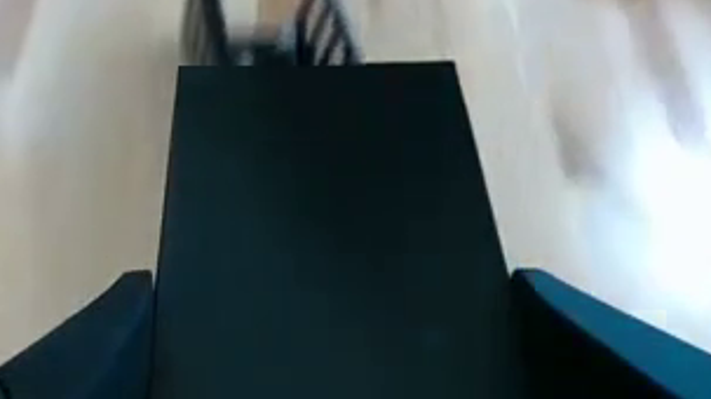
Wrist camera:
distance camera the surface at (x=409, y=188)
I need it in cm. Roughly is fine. 11 centimeters
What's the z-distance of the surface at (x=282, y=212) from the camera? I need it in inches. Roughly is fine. 4 inches
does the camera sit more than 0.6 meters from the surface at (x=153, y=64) no
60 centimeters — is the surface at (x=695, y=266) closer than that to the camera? yes
